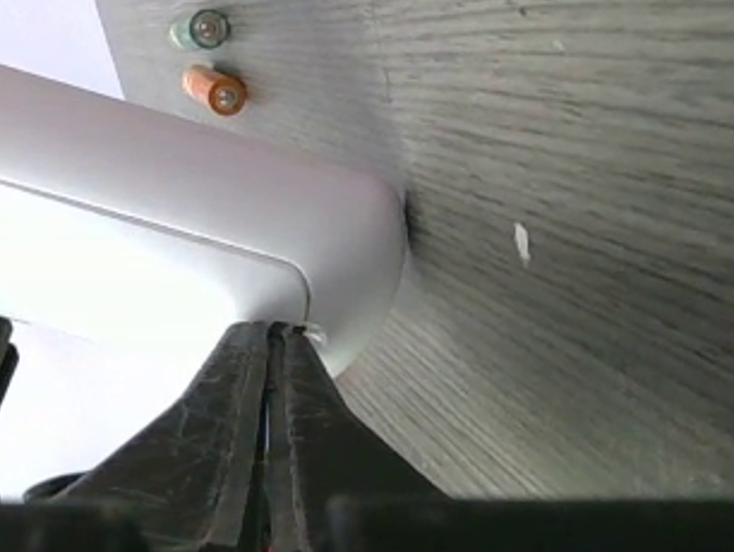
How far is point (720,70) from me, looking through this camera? About 74 millimeters.
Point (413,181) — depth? Close to 148 millimeters.
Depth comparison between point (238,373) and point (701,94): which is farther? It's point (238,373).
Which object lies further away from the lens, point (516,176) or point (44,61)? It would be point (44,61).
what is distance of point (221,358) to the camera The camera is 125 millimeters from point (221,358).
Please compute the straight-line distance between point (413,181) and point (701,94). Estimated: 73 millimeters.
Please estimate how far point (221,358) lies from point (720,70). It comes to 74 millimeters.
